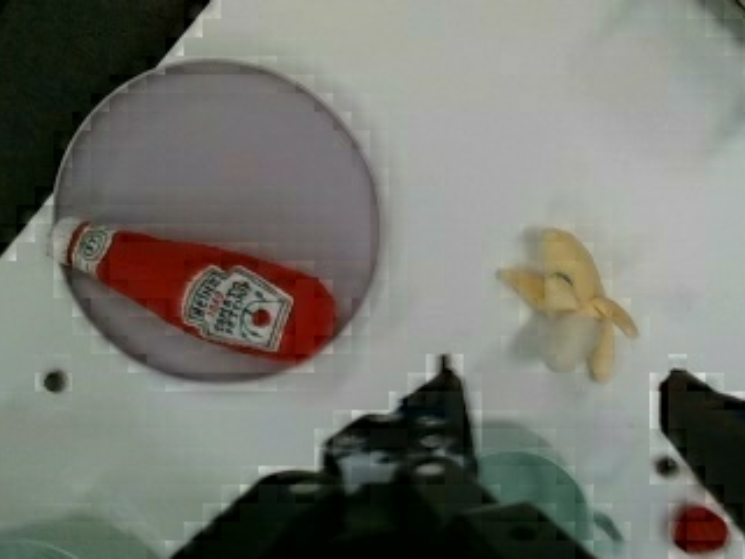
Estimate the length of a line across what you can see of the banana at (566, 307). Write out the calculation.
True size: about 6.2 cm
Edges: (536, 328), (602, 285)
Apparent size = sqrt((602 - 536)^2 + (328 - 285)^2) = 79 px
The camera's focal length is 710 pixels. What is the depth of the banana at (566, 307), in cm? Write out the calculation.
Distance = focal length * true size / apparent size = 710 * 6.2 / 79 = 55.7 cm
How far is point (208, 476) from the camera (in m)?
0.568
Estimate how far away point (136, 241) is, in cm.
52.0
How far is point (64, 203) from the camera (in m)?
0.547
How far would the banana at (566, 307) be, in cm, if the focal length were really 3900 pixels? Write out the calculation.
Distance = focal length * true size / apparent size = 3900 * 6.2 / 79 = 306.1 cm
